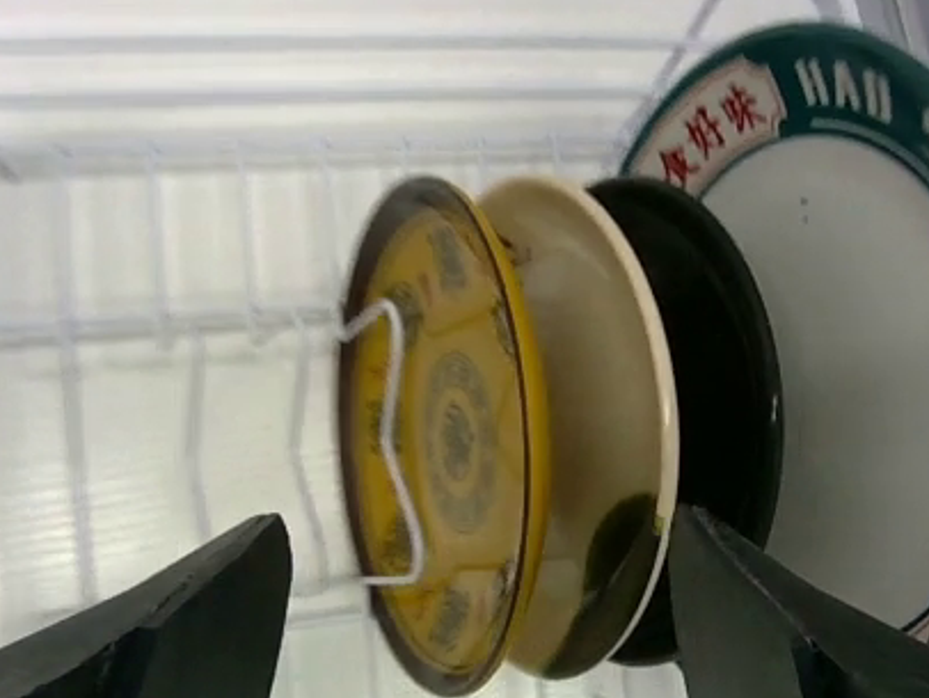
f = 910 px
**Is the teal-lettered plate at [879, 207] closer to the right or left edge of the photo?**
Right.

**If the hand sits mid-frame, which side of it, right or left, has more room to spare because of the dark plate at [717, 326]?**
Left.

